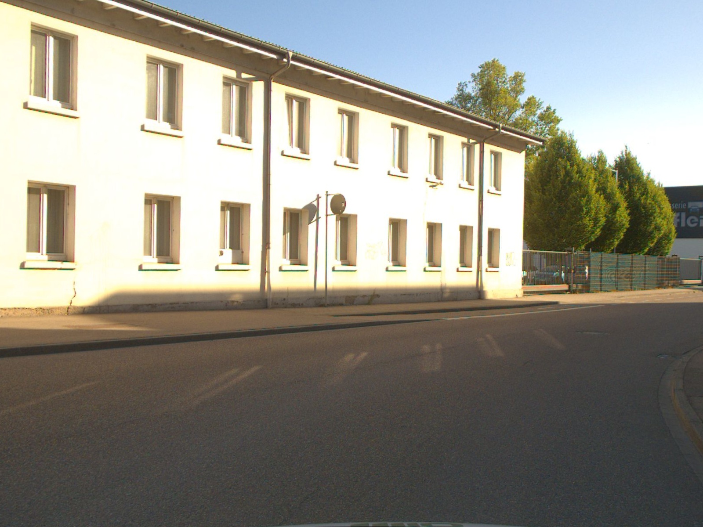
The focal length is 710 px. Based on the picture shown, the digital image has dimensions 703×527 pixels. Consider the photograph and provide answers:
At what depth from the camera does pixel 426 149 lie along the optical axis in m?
25.0

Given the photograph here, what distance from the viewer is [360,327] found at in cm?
1577

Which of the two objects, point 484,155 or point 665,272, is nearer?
point 484,155

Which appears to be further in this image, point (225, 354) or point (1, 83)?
point (1, 83)

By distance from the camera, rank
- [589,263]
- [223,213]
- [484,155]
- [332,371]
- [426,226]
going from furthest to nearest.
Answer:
[589,263], [484,155], [426,226], [223,213], [332,371]

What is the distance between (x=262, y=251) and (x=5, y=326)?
295 inches

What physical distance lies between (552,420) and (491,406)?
31.6 inches

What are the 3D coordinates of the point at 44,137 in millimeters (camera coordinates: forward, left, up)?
(14428, 6179, 2429)

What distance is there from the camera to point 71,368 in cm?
933

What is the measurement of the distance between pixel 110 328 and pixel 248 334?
248cm

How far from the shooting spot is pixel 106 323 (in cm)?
1388

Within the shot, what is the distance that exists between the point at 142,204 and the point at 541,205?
24.7 metres

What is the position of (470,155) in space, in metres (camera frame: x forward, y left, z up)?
(27.61, -4.66, 4.03)

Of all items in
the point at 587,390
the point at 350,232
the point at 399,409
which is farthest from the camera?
the point at 350,232

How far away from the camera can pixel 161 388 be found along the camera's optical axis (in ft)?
26.8

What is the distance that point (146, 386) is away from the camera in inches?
323

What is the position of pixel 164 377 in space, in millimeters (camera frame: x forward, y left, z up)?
(8840, 2307, -1339)

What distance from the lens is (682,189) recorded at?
203 ft

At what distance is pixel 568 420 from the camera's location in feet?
23.7

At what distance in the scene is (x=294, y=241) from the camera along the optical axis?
20773 mm

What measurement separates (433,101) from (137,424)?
1905 cm

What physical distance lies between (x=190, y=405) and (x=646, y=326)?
14.2 m

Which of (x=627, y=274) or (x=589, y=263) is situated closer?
(x=589, y=263)
